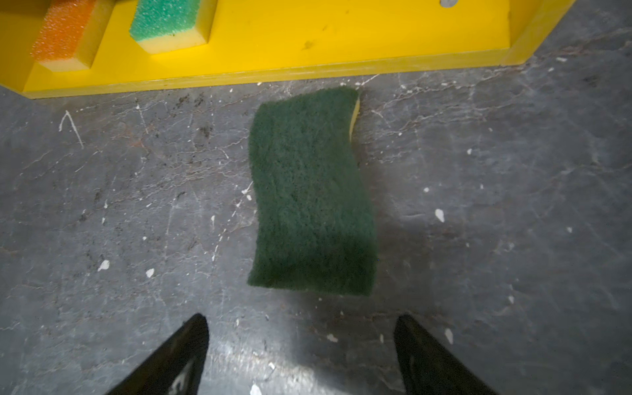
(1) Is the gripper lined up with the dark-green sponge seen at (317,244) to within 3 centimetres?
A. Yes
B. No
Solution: A.
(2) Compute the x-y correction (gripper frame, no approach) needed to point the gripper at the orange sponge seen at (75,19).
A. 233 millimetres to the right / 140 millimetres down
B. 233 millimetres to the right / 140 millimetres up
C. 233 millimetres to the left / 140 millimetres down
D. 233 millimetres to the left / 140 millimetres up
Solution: D.
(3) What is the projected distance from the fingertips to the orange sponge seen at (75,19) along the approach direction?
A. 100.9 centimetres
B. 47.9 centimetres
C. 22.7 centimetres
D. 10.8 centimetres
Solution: C.
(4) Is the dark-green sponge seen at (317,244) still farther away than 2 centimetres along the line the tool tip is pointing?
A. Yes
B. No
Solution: A.
